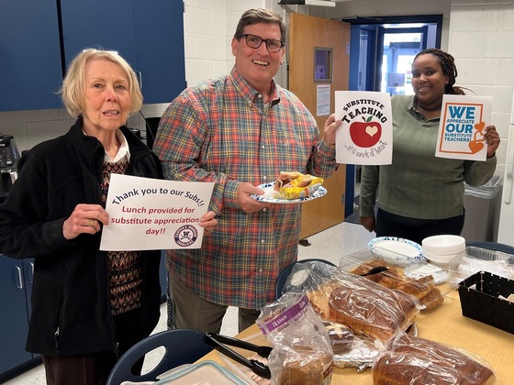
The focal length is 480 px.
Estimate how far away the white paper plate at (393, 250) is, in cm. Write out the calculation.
Opposite edges: (367, 245), (423, 254)
Physical size ≈ 22.3 cm
Apparent size = sqrt((423 - 367)^2 + (254 - 245)^2) = 57 px
Distance = focal length * physical size / apparent size = 480 * 22.3 / 57 = 187.8 cm
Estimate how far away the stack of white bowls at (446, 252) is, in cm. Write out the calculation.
Opposite edges: (421, 247), (465, 247)
Physical size ≈ 16.7 cm
Apparent size = 465 - 421 = 44 px
Distance = focal length * physical size / apparent size = 480 * 16.7 / 44 = 182.2 cm
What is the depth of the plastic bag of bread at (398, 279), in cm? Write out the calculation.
Opposite edges: (349, 254), (441, 303)
Physical size ≈ 34.5 cm
Apparent size = sqrt((441 - 349)^2 + (303 - 254)^2) = 104 px
Distance = focal length * physical size / apparent size = 480 * 34.5 / 104 = 159.2 cm
